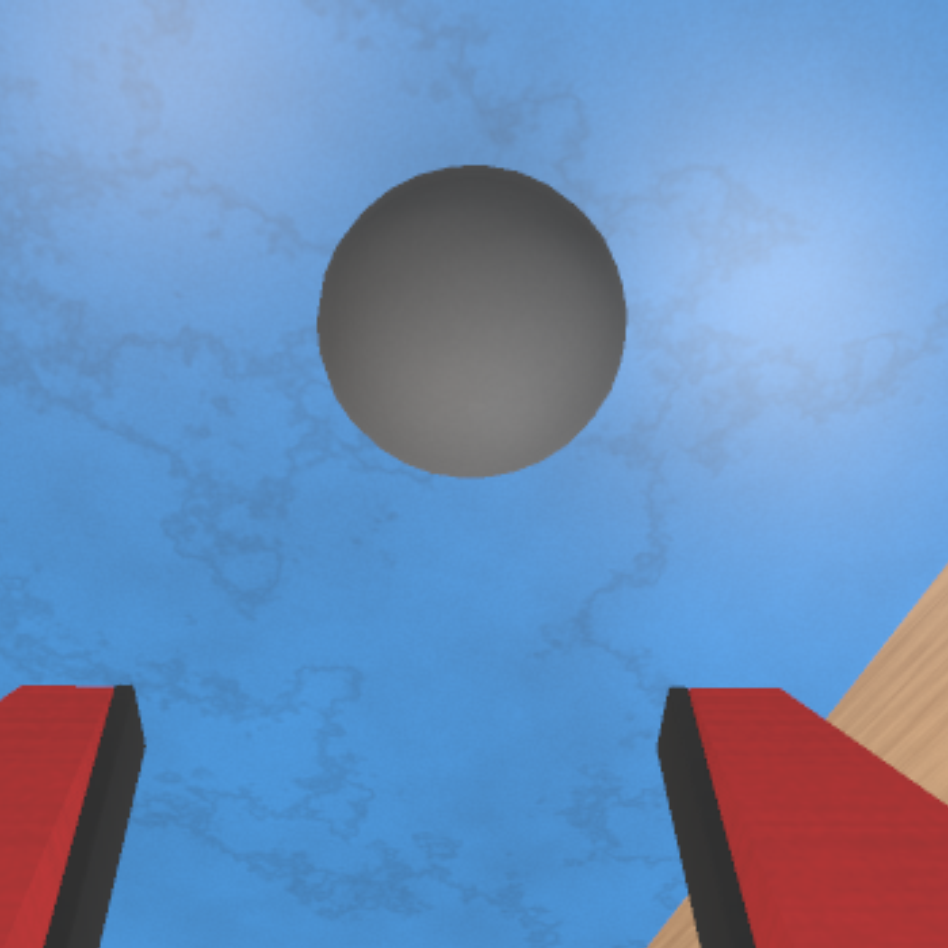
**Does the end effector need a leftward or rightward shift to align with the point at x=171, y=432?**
Left

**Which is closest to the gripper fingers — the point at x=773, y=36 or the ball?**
The ball

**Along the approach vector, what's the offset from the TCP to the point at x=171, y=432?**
0.091m

